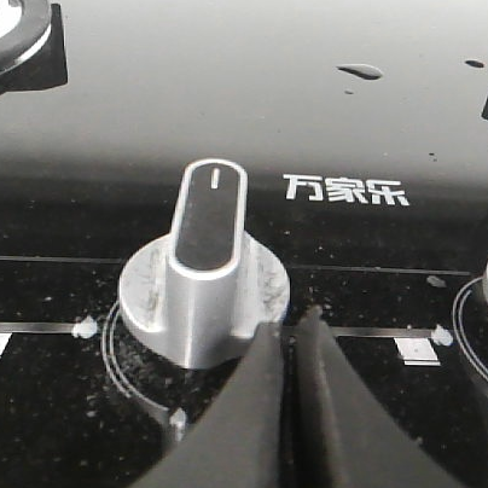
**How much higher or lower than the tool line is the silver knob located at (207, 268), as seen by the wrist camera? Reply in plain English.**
Moving 0.6in up aligns it.

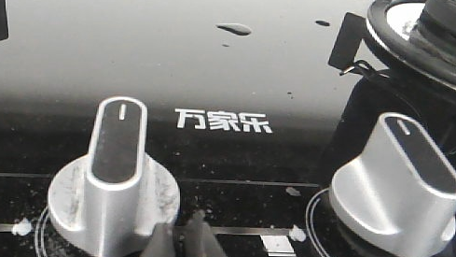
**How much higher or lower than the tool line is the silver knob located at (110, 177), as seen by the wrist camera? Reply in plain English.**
Moving 0.6in up aligns it.

